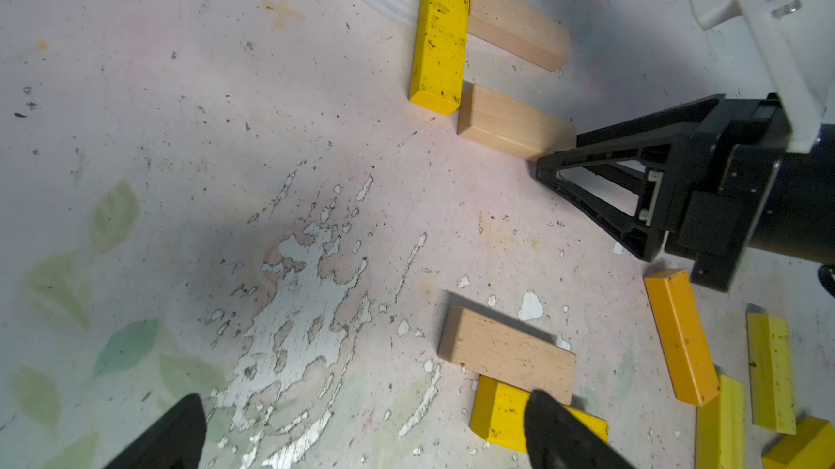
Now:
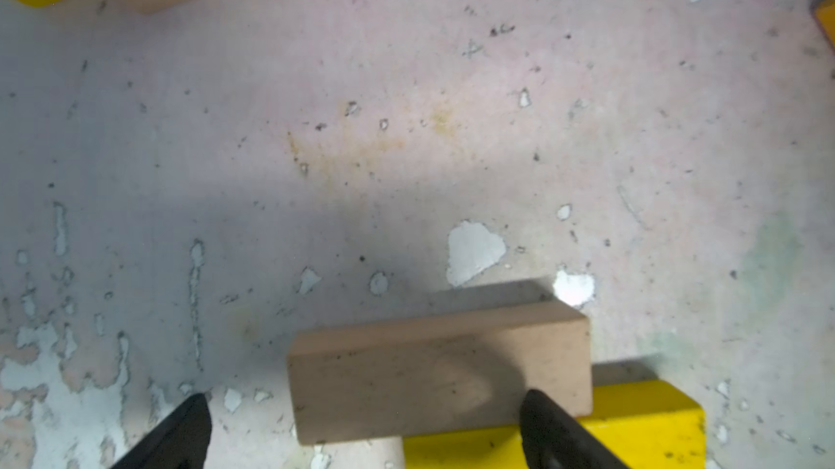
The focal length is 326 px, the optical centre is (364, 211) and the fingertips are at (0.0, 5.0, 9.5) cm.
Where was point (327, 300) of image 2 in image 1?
[468, 296]
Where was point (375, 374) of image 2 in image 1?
[496, 338]
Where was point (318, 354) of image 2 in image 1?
[477, 315]
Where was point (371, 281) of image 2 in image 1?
[489, 298]
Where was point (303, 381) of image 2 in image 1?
[467, 325]
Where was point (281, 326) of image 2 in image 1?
[443, 298]
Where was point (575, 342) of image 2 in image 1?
[570, 364]
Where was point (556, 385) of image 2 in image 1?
[561, 382]
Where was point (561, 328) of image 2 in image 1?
[567, 354]
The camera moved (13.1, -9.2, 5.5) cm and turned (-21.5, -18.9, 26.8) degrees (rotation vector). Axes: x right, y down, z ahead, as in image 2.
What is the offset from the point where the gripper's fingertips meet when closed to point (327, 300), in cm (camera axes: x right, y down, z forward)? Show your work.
Match in image 1: (468, 296)
Lens distortion: small
Without the rotation = (468, 296) rotated by (21.5, 18.9, -26.8) degrees = (607, 83)
Disparity in x = 607 - 327 = 280 px
Pixels from centre = 607 - 364 = 243 px
Depth = (focal length * move right - pixels from centre * move ahead) / disparity = (326 * 13.1 - 243 * 5.5) / 280 = (4270.6 - 1336.5) / 280 = 2934.1 / 280 = 10.5 cm
Right of the camera ≈ -1.2 cm
Down from the camera ≈ 2.7 cm
From the fingertips = (right, down, depth) - fingertips = (-1.2, 2.7, 10.5) - (0.0, 5.0, 9.5) = (-1.2, -2.3, 1.0) cm
Between the fingers? no
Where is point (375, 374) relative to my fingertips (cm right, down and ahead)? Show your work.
Match in image 1: (496, 338)
Lens distortion: small
Without the rotation = (496, 338) rotated by (21.5, 18.9, -26.8) degrees = (660, 113)
Disparity in x = 660 - 375 = 285 px
Pixels from centre = 660 - 364 = 296 px
Depth = (focal length * move right - pixels from centre * move ahead) / disparity = (326 * 13.1 - 296 * 5.5) / 285 = (4270.6 - 1628) / 285 = 2642.6 / 285 = 9.3 cm
Right of the camera ≈ 0.3 cm
Down from the camera ≈ 4.3 cm
From the fingertips = (right, down, depth) - fingertips = (0.3, 4.3, 9.3) - (0.0, 5.0, 9.5) = (0.3, -0.7, -0.2) cm
Between the fingers? yes
